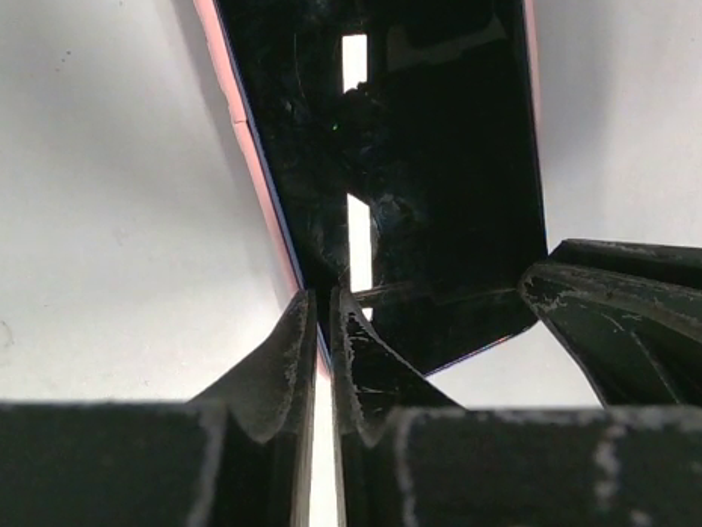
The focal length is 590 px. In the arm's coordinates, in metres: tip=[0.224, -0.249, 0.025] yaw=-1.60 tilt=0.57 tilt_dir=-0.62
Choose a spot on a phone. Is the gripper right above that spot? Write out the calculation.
Phone: pixel (424, 94)
Spot straight below the gripper: (300, 273)
Gap right in the image ≈ 0.027 m
Gap up in the image ≈ 0.050 m
Image right, in the arm's axes = (cos(yaw), sin(yaw)) = (cos(-1.60), sin(-1.60)) = (-0.029, -1.000)
Image up, in the arm's axes = (-sin(yaw), cos(yaw)) = (1.000, -0.029)
Move = gap right · image right + gap up · image up = 0.027 · (-0.029, -1.000) + 0.050 · (1.000, -0.029) = (0.049, -0.028) m
Target = tip + move = (0.224, -0.249) + (0.049, -0.028) = (0.273, -0.277) m
Distance to move = √(0.049² + (-0.028)²) = 0.056 m
Lined up (within 0.02 m)? 0.056 ≥ 0.02, so no
